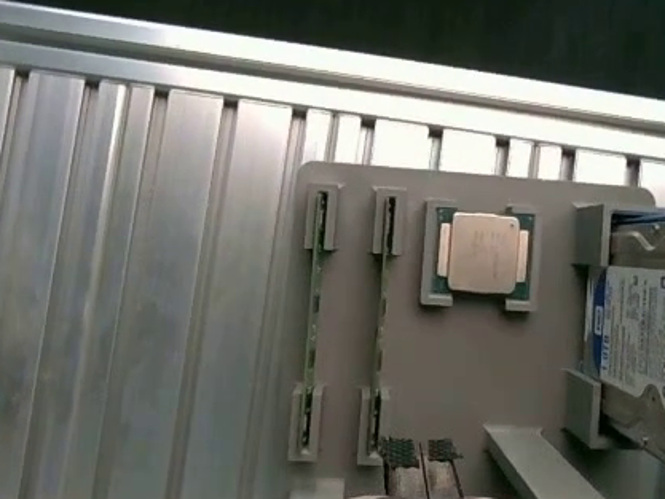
<question>What's the depth of the processor at [482, 255] in this frame? Use a full sentence.</question>
<answer>From where the picture was taken, the processor at [482, 255] is about 33.9 centimeters away.</answer>
<question>So how far away from us is the grey holder at [509, 354] in this picture? Use a full sentence.</question>
<answer>The grey holder at [509, 354] appears at a camera distance of 35.2 centimeters.</answer>
<question>Could you figure out which of the ram at [381, 322] and the point at [648, 0] is farther away? Use a full sentence.</question>
<answer>Given the ram at [381, 322] and the point at [648, 0], the farther one from the lens is the point at [648, 0].</answer>
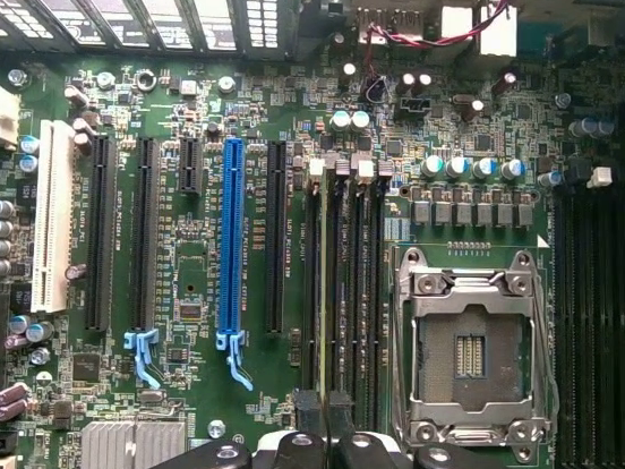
<question>What's the depth of the point at [40, 148] in this frame? Use a full sentence.</question>
<answer>From where the picture was taken, the point at [40, 148] is about 20.3 centimeters away.</answer>
<question>So how far away from us is the CPU socket at [469, 349] in this picture? Use a full sentence.</question>
<answer>The CPU socket at [469, 349] appears at a camera distance of 21.8 centimeters.</answer>
